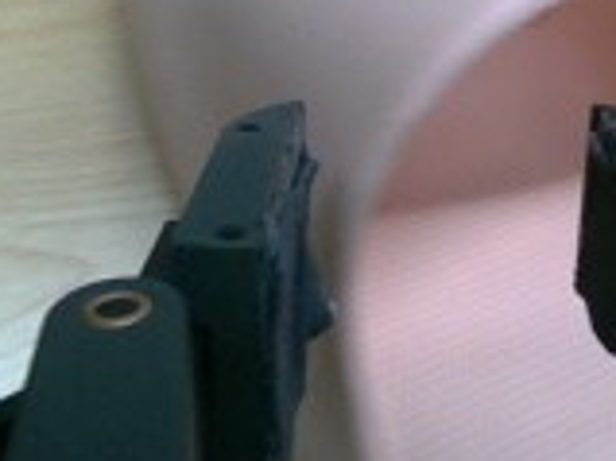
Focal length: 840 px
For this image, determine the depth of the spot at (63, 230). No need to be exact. Approximately 0.17m.
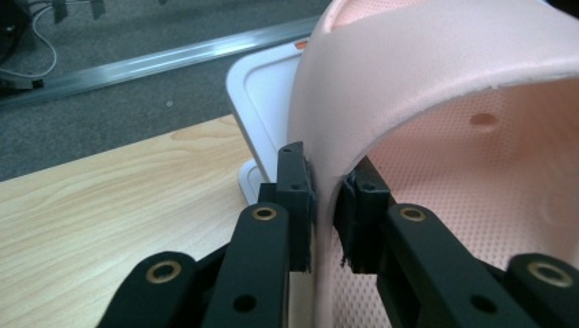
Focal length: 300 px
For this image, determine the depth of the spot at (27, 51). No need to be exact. Approximately 1.08m.
